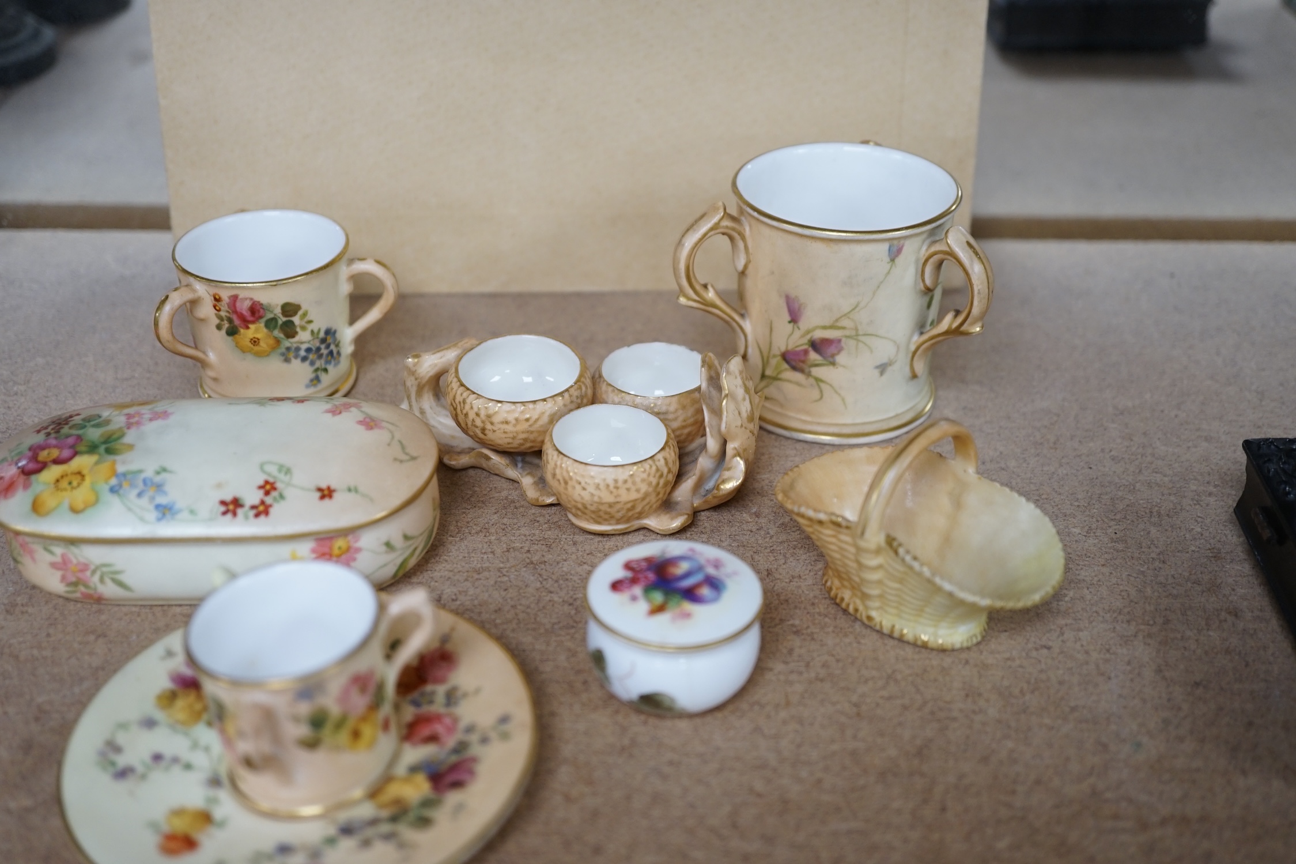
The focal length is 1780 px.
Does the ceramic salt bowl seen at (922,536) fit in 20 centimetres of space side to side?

Yes.

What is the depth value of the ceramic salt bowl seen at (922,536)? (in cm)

48.2 centimetres.

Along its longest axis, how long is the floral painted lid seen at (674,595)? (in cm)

4.4 centimetres.

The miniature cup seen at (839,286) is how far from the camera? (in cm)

51.9 centimetres.

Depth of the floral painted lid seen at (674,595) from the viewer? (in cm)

44.0 centimetres.

